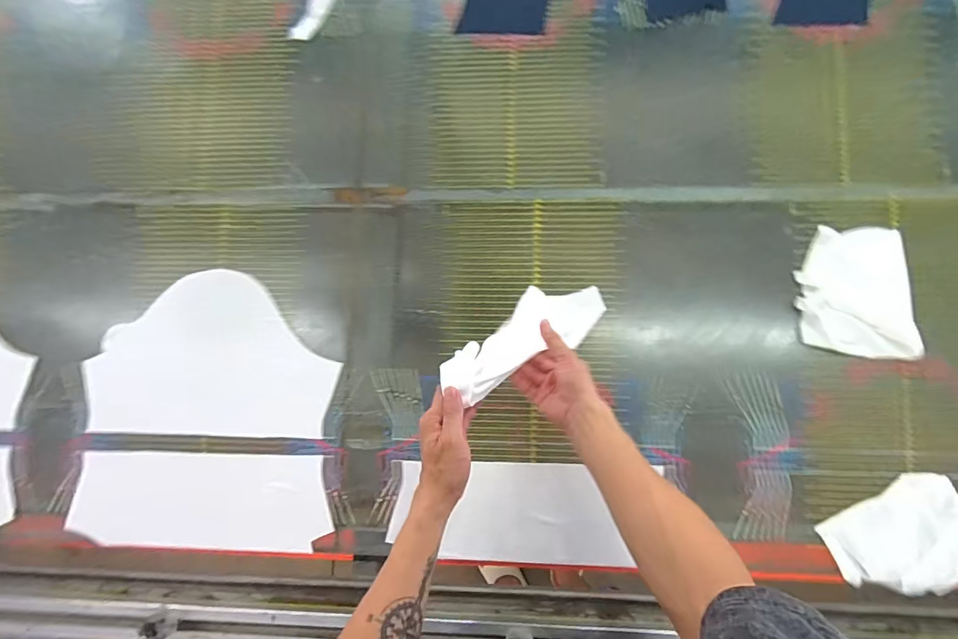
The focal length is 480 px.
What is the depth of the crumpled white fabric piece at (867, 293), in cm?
66.6
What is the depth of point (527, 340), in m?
0.598
